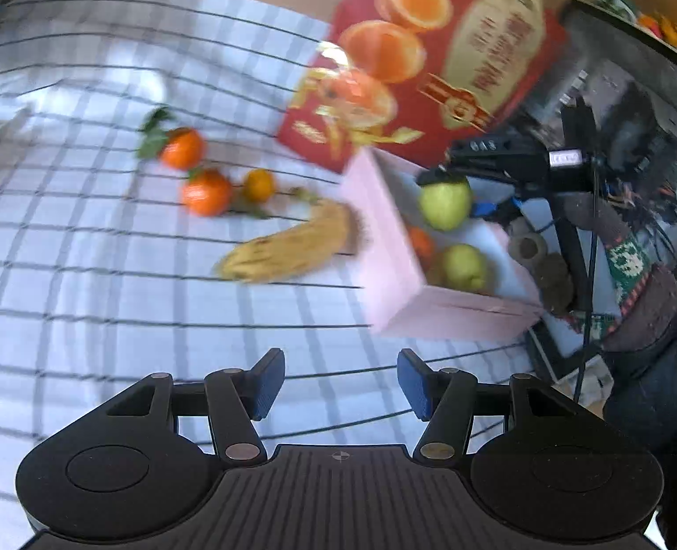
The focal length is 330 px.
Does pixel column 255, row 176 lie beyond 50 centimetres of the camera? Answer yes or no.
No
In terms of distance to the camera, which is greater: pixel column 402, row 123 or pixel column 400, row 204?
pixel column 400, row 204
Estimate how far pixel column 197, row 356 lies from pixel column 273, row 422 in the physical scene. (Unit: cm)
6.2
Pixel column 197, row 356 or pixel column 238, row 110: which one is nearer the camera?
pixel column 197, row 356
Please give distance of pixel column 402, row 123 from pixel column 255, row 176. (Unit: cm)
18.6
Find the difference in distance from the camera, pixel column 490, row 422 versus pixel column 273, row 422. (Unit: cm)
7.5
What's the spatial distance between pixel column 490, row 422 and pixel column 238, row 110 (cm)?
42.8
